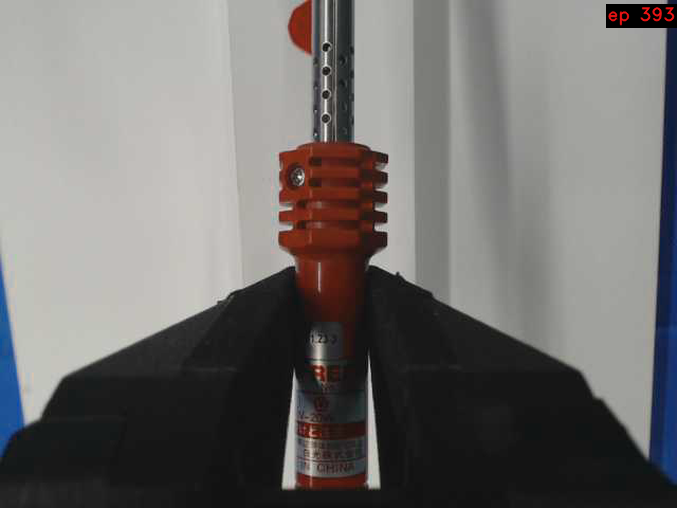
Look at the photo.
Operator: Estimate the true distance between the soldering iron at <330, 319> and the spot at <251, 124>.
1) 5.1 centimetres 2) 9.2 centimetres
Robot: 2
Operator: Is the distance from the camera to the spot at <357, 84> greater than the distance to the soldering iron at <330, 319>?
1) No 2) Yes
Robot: 2
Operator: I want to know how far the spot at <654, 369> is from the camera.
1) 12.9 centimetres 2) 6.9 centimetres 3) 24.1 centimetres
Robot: 3
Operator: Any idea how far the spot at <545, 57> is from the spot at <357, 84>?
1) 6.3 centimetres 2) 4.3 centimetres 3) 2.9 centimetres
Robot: 1
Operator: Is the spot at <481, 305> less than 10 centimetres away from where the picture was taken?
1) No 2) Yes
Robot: 1
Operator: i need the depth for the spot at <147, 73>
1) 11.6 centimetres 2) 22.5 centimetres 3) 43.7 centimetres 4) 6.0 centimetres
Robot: 2
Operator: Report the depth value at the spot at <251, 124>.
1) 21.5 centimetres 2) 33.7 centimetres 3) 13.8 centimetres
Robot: 1
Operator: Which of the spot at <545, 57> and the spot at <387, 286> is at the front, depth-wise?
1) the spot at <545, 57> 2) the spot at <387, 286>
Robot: 2
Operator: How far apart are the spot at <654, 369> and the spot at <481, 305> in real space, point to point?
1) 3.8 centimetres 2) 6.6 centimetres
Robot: 2
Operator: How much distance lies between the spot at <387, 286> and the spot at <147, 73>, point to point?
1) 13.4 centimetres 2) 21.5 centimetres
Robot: 1
